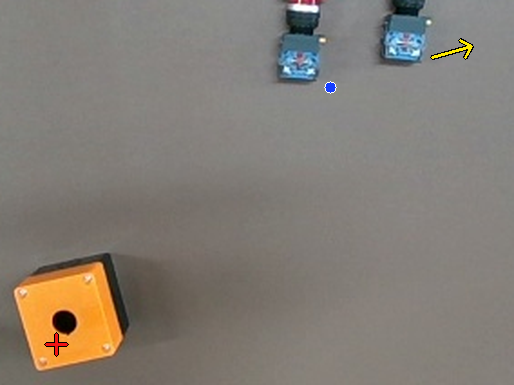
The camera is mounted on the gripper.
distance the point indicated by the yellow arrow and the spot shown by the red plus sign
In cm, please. 45.3
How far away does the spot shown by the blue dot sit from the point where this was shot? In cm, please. 63.2
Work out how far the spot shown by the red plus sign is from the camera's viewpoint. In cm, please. 62.6
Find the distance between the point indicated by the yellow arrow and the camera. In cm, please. 61.8
